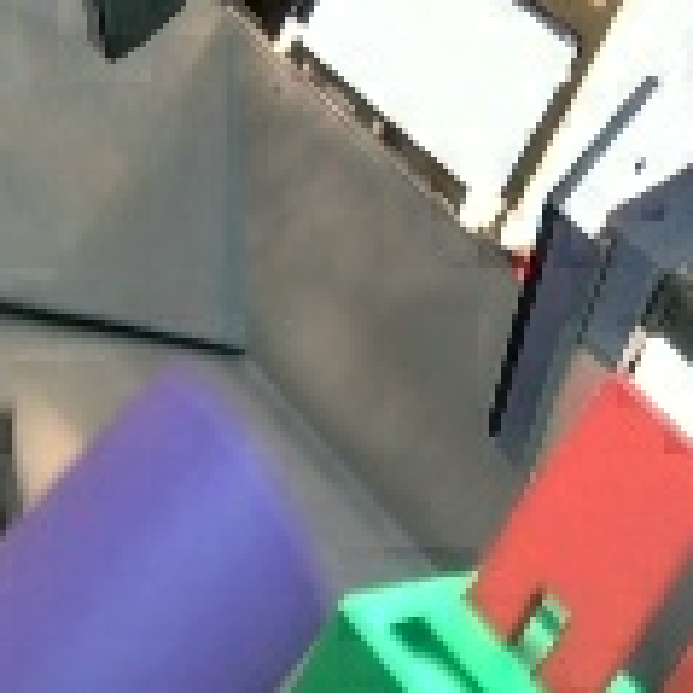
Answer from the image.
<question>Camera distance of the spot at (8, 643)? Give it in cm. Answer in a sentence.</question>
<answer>Seen from the camera, the spot at (8, 643) lies at a depth of 13.8 cm.</answer>
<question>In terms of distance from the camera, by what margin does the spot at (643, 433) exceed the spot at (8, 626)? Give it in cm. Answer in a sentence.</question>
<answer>The extra depth of the spot at (643, 433) over the spot at (8, 626) is 24.5 cm.</answer>
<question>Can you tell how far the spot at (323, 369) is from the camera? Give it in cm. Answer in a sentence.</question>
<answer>The spot at (323, 369) appears at a camera distance of 63.9 cm.</answer>
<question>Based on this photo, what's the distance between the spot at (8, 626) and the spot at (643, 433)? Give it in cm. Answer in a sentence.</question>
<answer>The distance of the spot at (8, 626) from the spot at (643, 433) is about 30.1 cm.</answer>
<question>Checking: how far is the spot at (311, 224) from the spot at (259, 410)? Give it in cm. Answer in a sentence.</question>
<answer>The vector from the spot at (311, 224) to the spot at (259, 410) has a length of 12.2 cm.</answer>
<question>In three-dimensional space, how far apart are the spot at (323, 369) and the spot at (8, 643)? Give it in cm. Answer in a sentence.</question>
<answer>The 3D distance between the spot at (323, 369) and the spot at (8, 643) comes to 50.3 cm.</answer>
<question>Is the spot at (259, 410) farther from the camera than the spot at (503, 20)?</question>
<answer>No</answer>
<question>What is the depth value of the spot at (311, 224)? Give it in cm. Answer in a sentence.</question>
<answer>The photo places the spot at (311, 224) at a depth of 65.6 cm.</answer>
